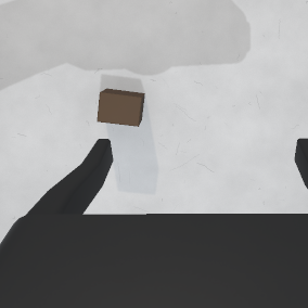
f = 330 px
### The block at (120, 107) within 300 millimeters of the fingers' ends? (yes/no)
Yes.

